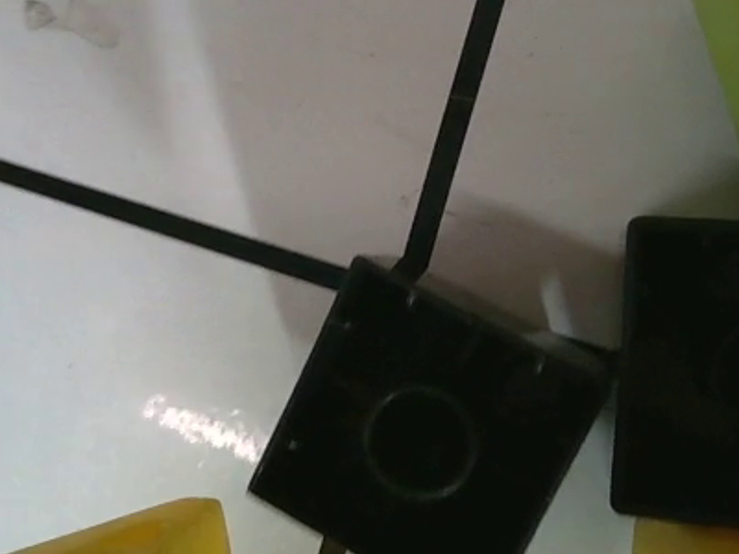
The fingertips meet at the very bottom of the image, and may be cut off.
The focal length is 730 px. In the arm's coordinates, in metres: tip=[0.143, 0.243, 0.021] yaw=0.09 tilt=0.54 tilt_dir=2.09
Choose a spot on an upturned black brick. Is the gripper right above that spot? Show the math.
Upturned black brick: pixel (425, 440)
Going straight down, the gripper lands at: (427, 535)
Offset right in the image ~ 0.002 m
Offset up in the image ~ 0.014 m
Image right, in the arm's axes = (cos(yaw), sin(yaw)) = (cos(0.09), sin(0.09)) = (0.996, 0.090)
Image up, in the arm's axes = (-sin(yaw), cos(yaw)) = (-0.090, 0.996)
Move = offset right * image right + offset up * image up = 0.002 * (0.996, 0.090) + 0.014 * (-0.090, 0.996) = (0.001, 0.014) m
Target = tip + move = (0.143, 0.243) + (0.001, 0.014) = (0.144, 0.257) m
Length of the move = sqrt(0.001**2 + 0.014**2) = 0.014 m
Lined up (within 0.02 m)? 0.014 < 0.02, so yes
